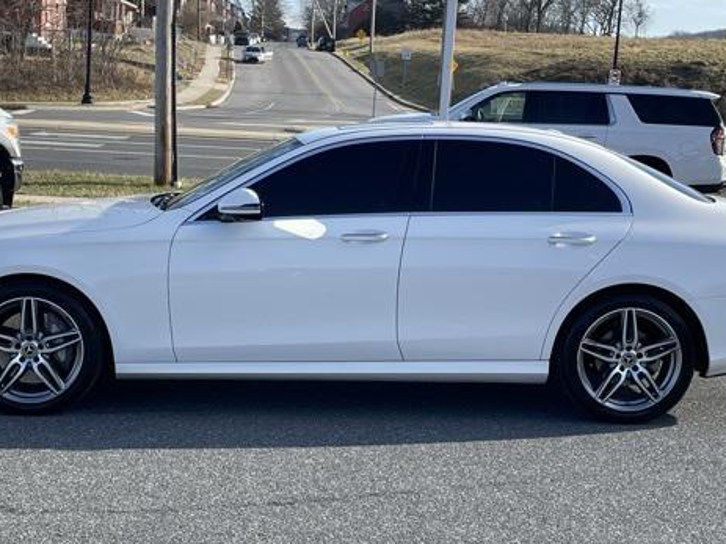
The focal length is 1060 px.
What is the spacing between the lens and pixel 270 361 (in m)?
5.53

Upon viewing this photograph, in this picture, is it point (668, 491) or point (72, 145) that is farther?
point (72, 145)

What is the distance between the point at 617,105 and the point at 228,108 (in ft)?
109

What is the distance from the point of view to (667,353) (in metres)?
5.69

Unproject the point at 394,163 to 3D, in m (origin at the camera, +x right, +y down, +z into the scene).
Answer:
(0.17, -0.59, 5.74)

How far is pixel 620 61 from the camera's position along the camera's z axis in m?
55.2

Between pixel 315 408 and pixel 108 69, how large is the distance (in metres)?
44.2

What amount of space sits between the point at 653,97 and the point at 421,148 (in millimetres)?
10753

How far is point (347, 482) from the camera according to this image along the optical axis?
4753 millimetres

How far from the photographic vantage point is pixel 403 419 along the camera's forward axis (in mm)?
5746

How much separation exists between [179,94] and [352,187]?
48689 millimetres

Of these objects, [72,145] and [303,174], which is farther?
[72,145]

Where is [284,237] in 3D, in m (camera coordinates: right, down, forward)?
(-0.41, -0.18, 5.51)

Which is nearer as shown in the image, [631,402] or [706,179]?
[631,402]

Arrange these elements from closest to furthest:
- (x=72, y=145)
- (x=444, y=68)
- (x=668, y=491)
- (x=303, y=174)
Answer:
(x=668, y=491) < (x=303, y=174) < (x=444, y=68) < (x=72, y=145)

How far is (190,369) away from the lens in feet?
18.0

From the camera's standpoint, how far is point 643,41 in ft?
249

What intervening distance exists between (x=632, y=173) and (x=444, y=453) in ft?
6.31

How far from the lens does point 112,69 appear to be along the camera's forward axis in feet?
156

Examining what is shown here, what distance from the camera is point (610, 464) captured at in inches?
201

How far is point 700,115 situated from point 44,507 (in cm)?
1339

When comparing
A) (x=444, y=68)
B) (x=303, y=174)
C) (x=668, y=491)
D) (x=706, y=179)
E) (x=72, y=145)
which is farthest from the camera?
(x=72, y=145)

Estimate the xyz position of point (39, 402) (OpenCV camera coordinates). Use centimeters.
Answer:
(-169, 68, 549)
